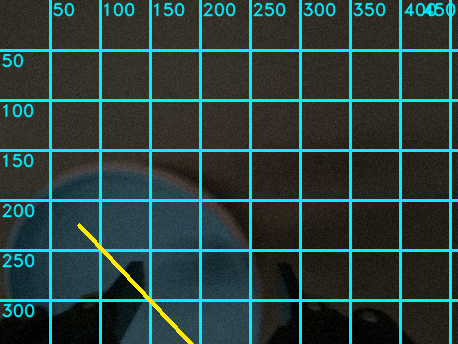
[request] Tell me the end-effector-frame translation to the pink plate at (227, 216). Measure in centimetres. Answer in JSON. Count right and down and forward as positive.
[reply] {"right_cm": 0.9, "down_cm": -2.3, "forward_cm": 4.3}
